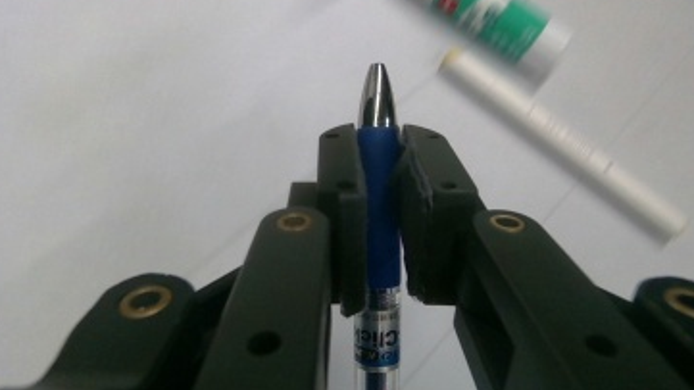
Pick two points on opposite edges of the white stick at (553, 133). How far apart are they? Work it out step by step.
True span: about 14.5 cm
Opposite edges: (447, 54), (681, 229)
Span in pixels = sqrt((681 - 447)^2 + (229 - 54)^2) = 292 px
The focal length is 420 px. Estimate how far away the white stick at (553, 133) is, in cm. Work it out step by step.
Depth = focal length * true span / span in pixels = 420 * 14.5 / 292 = 20.9 cm
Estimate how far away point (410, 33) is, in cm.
22.6
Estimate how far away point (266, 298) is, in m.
0.061
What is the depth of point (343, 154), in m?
0.100
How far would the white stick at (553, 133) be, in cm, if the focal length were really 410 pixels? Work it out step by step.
Depth = focal length * true span / span in pixels = 410 * 14.5 / 292 = 20.4 cm
